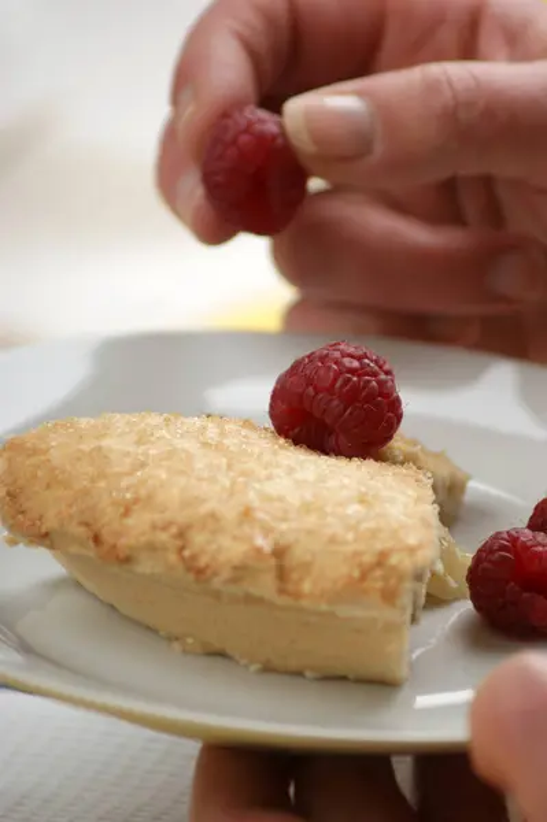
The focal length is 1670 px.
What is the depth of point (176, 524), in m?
0.241
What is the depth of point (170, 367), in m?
0.327
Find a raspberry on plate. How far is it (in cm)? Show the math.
Position in the image: (337, 402)
Opposite edges: (270, 399), (402, 404)
Apparent span = √((402 − 270)² + (404 − 399)²) = 132 px
Actual span ≈ 2.1 cm
Distance from the camera = focal length × actual span ÷ apparent span = 1670 × 2.1 ÷ 132 = 26.6 cm
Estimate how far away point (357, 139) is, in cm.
30.1
